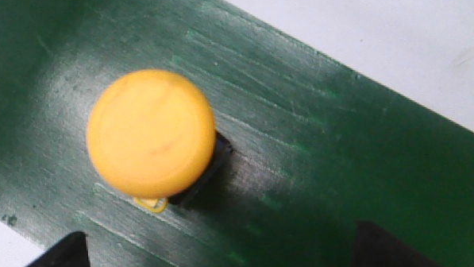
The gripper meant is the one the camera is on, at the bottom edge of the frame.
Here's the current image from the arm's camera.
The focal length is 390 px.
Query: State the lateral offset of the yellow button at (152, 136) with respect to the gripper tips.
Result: Left 0.8 inches
